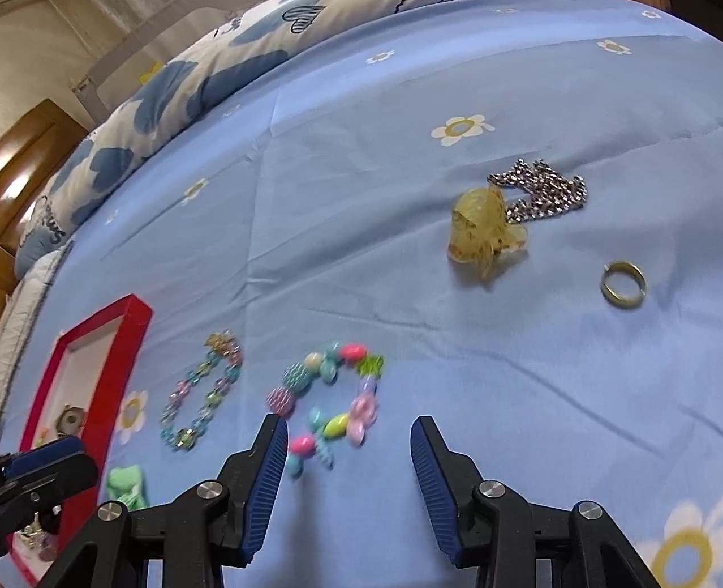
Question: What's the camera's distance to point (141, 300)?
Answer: About 0.271 metres

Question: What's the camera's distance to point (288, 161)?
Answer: About 0.320 metres

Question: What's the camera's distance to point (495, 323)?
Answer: About 0.144 metres

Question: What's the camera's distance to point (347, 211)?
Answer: About 0.233 metres

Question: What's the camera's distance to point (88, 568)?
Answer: About 0.039 metres

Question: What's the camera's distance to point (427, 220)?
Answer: About 0.200 metres

